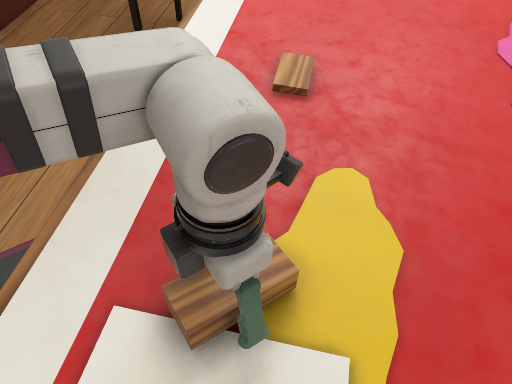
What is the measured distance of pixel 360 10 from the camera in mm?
865

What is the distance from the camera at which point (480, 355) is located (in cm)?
40.7

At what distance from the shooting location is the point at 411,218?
0.513 metres

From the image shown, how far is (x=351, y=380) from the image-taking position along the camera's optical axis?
0.382 m

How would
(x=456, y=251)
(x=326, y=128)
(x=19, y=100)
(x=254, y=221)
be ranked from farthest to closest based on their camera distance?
(x=326, y=128), (x=456, y=251), (x=254, y=221), (x=19, y=100)

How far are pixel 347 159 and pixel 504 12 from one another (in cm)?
65.0

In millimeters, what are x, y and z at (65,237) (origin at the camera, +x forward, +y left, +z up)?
(472, 232, -55)

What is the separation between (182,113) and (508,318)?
0.436 metres

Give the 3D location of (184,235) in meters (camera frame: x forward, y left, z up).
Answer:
(0.276, 0.051, -0.031)

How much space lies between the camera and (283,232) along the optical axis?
1.609 feet

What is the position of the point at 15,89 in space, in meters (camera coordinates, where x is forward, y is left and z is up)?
(0.193, 0.120, 0.051)

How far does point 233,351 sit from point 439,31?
78.2 centimetres

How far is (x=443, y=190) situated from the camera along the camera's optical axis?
546 millimetres

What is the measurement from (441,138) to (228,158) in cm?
51.9

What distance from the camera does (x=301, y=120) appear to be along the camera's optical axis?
2.051 ft

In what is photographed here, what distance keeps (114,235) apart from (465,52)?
2.441 feet

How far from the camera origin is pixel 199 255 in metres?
0.290

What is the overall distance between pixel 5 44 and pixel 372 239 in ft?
7.664

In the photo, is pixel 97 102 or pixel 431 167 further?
pixel 431 167

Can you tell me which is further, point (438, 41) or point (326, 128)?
point (438, 41)

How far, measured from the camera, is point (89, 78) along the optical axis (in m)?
0.208

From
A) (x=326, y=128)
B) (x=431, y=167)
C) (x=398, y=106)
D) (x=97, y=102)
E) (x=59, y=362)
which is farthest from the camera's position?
(x=398, y=106)

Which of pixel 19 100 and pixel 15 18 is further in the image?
pixel 15 18
